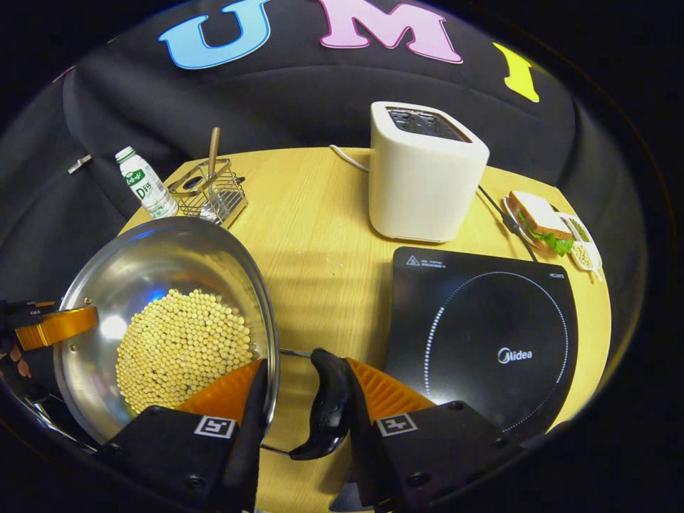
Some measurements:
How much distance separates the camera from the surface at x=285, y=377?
207 millimetres
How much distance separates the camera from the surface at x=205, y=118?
463 millimetres
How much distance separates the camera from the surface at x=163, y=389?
126 millimetres
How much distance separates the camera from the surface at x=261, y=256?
319 millimetres
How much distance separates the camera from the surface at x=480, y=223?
351 millimetres
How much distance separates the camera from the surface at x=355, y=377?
109 millimetres
